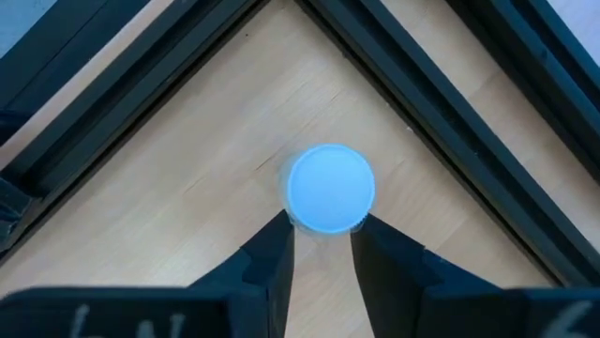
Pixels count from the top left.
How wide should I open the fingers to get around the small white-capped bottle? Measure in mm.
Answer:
25 mm
